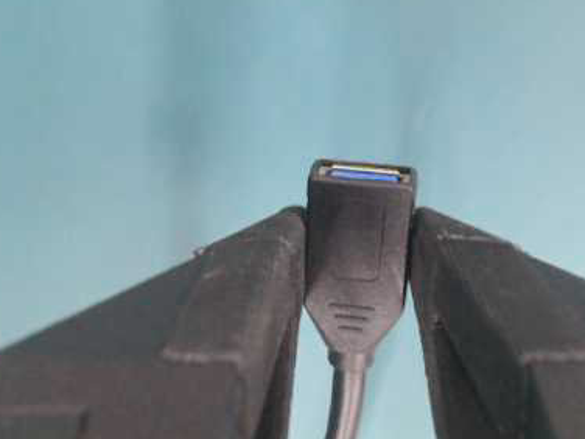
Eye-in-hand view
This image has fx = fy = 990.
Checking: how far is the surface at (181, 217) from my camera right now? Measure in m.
It's roughly 0.230 meters from the lens.
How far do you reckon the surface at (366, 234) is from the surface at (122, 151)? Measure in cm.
roughly 9.1 centimeters
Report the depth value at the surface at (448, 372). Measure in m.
About 0.125 meters.
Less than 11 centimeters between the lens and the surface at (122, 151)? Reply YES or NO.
NO
